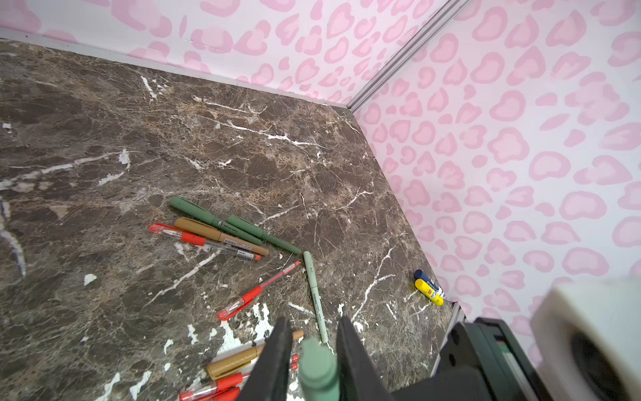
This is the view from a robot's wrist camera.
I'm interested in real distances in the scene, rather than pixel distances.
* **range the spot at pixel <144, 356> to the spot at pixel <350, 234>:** 15.6 in
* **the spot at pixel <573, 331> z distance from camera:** 2.8 in
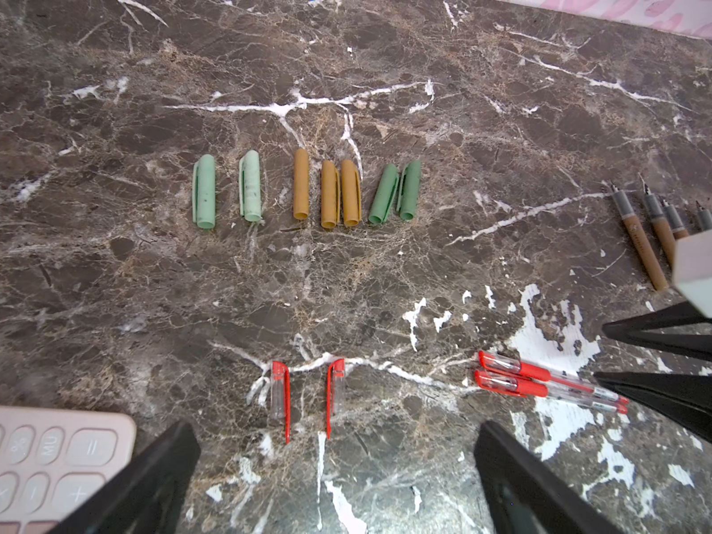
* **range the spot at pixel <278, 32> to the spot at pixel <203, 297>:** 10.6 in
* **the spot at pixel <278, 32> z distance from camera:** 12.1 in
